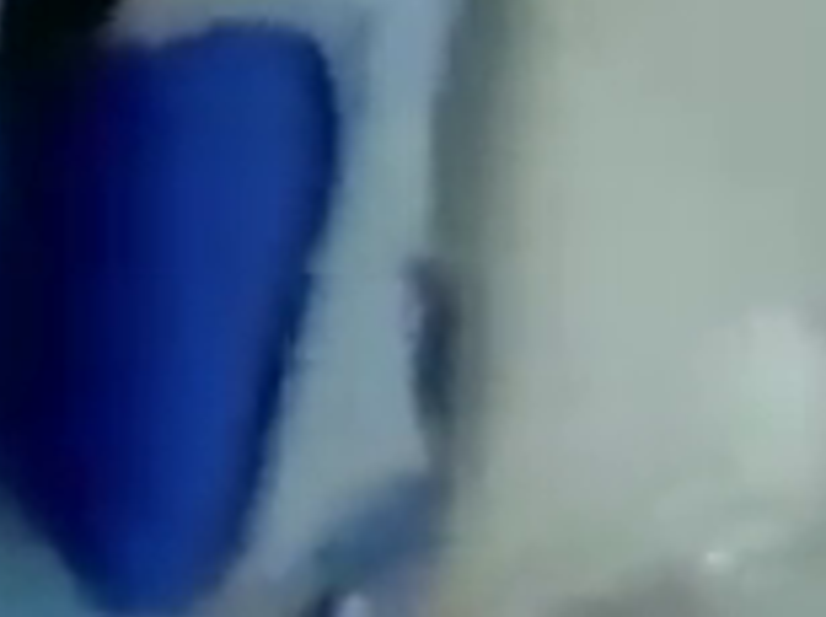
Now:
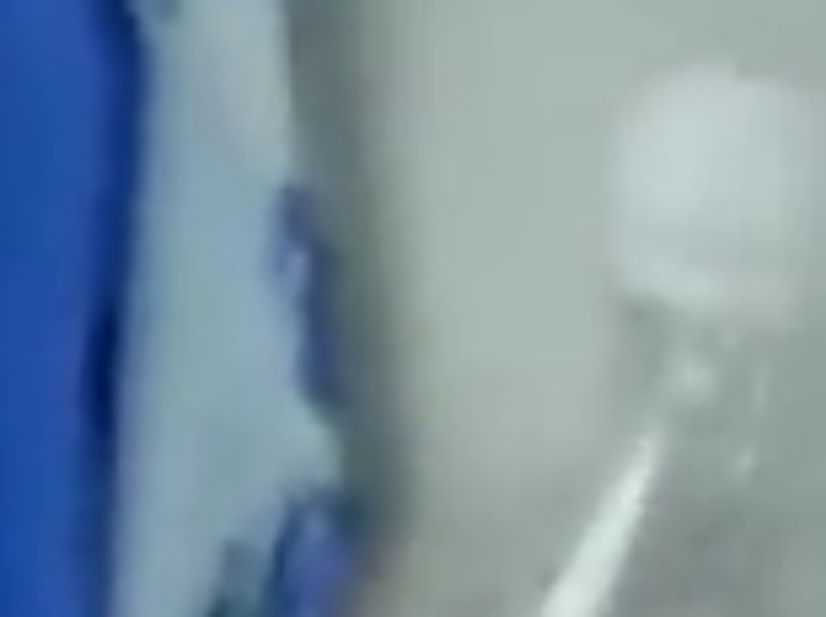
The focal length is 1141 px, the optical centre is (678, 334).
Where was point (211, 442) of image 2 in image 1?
[340, 432]
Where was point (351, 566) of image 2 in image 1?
[425, 539]
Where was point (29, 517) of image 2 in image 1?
[195, 460]
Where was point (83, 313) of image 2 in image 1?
[265, 319]
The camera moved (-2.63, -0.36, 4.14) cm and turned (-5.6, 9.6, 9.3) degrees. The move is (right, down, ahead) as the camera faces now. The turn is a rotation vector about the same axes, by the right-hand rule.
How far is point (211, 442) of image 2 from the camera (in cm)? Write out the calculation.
Match in image 1: (340, 432)
Lens distortion: too large to triangulate
Depth by eye: about 12.7 cm
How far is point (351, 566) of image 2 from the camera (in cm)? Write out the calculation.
Match in image 1: (425, 539)
Lens distortion: too large to triangulate
Depth by eye: about 13.1 cm
